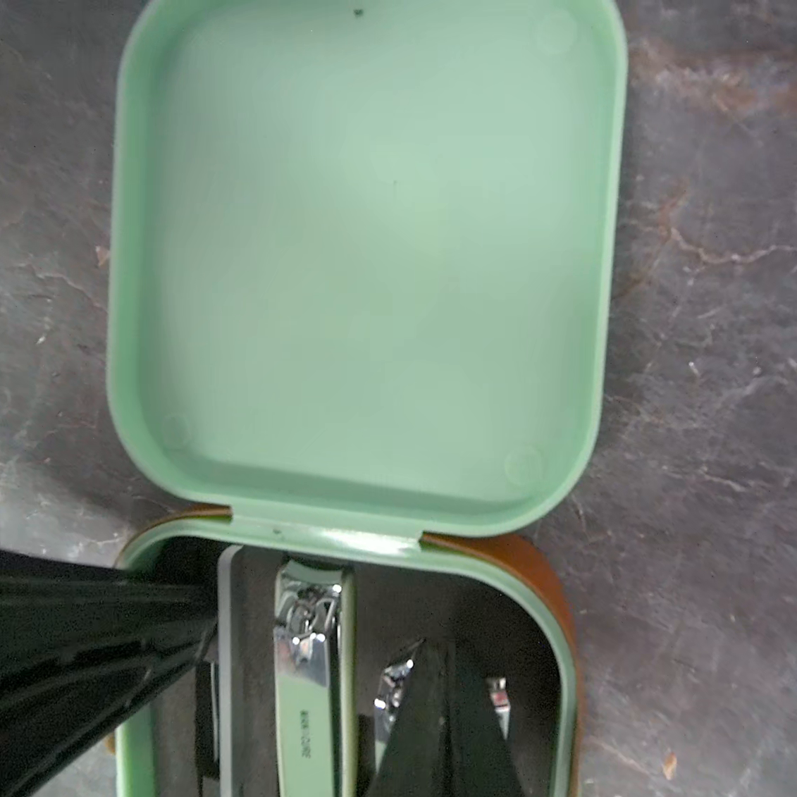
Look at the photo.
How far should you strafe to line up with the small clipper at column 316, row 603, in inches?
left by 1.2
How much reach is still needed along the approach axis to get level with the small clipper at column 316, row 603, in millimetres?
15
